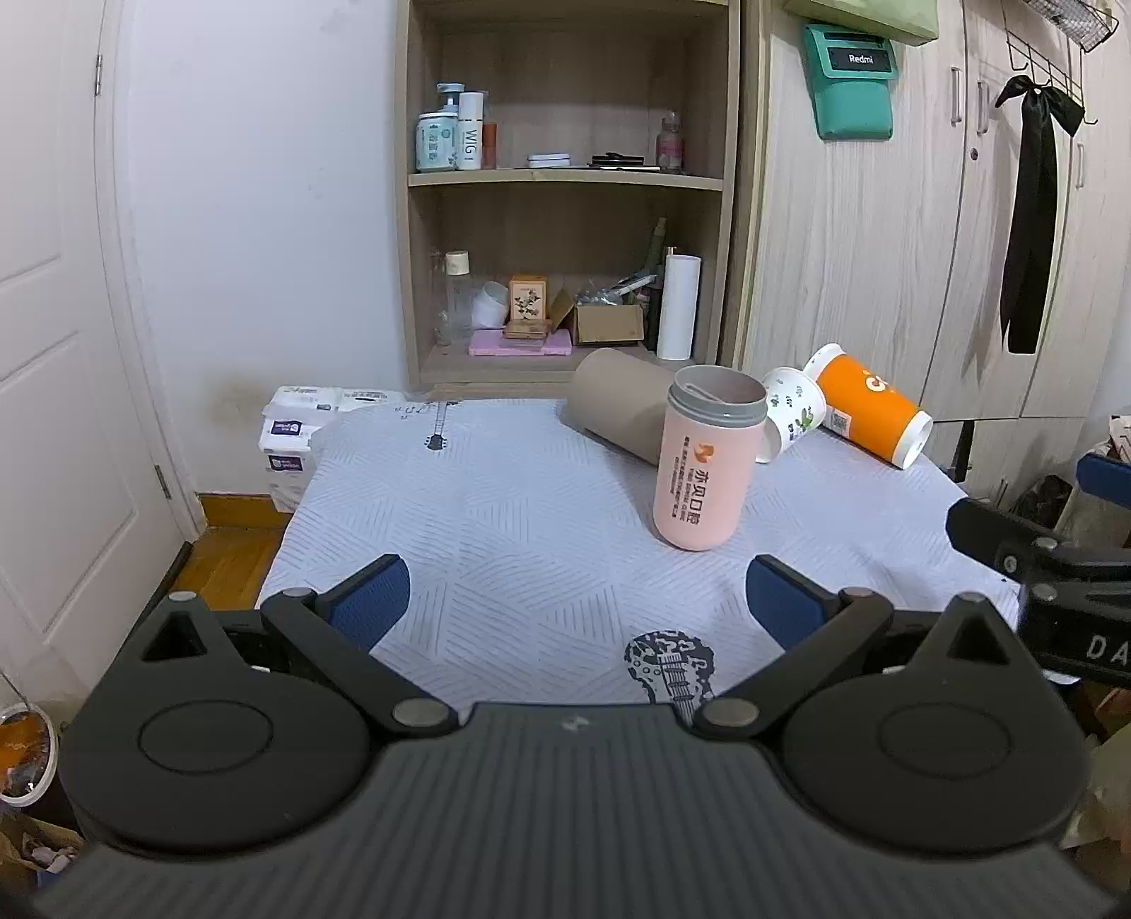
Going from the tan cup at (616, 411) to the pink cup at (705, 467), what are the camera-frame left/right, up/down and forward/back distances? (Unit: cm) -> Right by 4.3 cm, down by 3.9 cm, back by 12.5 cm
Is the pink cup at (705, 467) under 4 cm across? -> No
